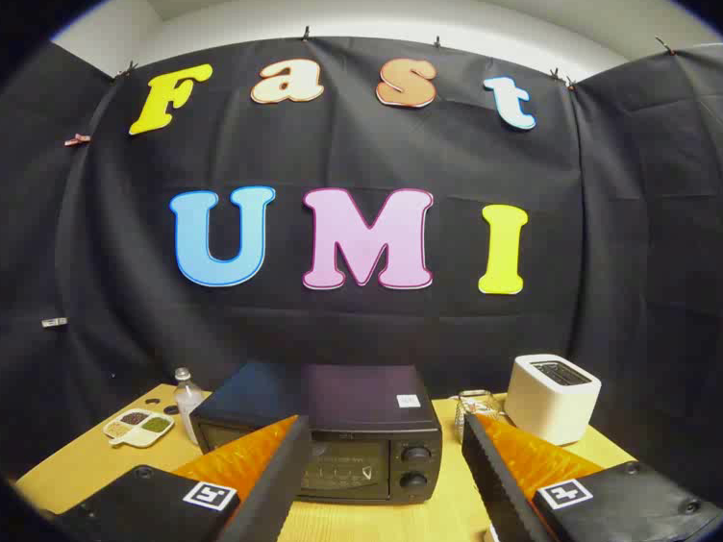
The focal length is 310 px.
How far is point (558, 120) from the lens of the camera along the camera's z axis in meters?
0.915

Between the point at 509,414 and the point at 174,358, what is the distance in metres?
0.905

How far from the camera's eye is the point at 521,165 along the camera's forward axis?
0.893 m

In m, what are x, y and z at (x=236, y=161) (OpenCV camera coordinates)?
(-0.362, -0.364, 0.810)

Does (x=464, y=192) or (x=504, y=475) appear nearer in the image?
(x=504, y=475)

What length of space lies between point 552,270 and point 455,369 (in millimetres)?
485

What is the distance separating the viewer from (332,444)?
1.026ft

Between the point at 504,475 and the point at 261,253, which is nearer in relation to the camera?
the point at 504,475

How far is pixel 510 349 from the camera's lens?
861mm

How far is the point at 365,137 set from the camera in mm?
844

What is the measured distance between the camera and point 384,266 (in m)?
0.846

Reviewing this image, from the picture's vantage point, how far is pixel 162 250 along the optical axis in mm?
788

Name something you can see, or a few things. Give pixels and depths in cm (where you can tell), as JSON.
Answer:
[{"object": "small clear bottle", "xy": [186, 400]}, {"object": "white pop-up toaster", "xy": [551, 398], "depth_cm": 42.0}, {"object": "divided white dish", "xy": [139, 428], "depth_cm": 46.3}]

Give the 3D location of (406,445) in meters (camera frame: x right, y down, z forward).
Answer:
(0.048, 0.232, 0.311)

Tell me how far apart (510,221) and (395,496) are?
2.862 ft

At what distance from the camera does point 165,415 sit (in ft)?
1.779

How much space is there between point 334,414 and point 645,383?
40.94 inches
